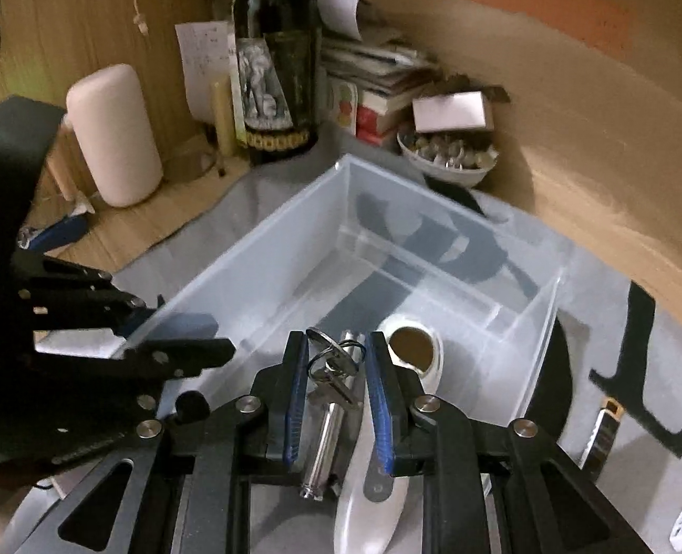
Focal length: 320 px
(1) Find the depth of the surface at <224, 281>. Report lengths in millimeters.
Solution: approximately 163 millimetres
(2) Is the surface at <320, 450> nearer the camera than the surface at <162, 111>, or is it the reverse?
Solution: the surface at <320, 450>
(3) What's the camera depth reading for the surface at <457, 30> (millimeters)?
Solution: approximately 262 millimetres
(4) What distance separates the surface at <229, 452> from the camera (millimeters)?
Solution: approximately 61 millimetres
